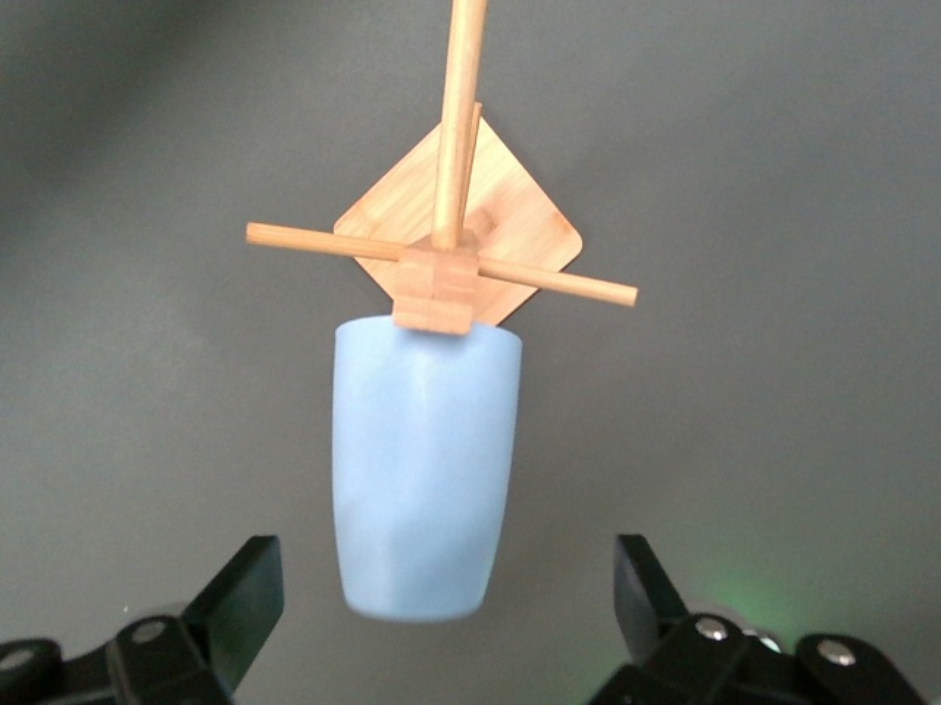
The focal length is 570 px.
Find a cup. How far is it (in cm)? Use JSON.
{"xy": [422, 400], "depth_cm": 20.0}
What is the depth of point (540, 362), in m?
0.533
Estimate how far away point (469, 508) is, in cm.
20.5
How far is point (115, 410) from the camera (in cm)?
53.9
